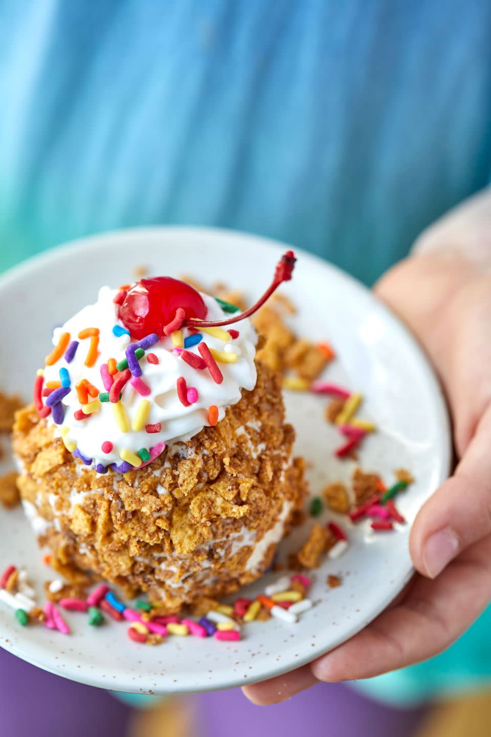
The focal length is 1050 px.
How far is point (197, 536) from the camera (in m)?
0.269
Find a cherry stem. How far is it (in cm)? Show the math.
Location: (278, 280)
Edge pixels: (184, 326), (296, 259)
Size in pixels = sqrt((296 - 184)**2 + (326 - 259)**2) = 131 px
Actual size ~ 3.3 cm
Distance from the camera = focal length * actual size / size in pixels = 1050 * 3.3 / 131 = 26.5 cm
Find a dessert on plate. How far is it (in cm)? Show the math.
Location: (160, 443)
Edge pixels: (142, 281), (175, 611)
Size in pixels = sqrt((175 - 142)**2 + (611 - 281)**2) = 332 px
Actual size ~ 8.5 cm
Distance from the camera = focal length * actual size / size in pixels = 1050 * 8.5 / 332 = 26.9 cm
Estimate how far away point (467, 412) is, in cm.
30.6
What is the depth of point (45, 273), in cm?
34.0
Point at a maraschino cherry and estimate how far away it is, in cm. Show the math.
Location: (177, 295)
Edge pixels: (119, 316), (290, 279)
Size in pixels = sqrt((290 - 119)**2 + (316 - 279)**2) = 175 px
Actual size ~ 4.5 cm
Distance from the camera = focal length * actual size / size in pixels = 1050 * 4.5 / 175 = 27.0 cm
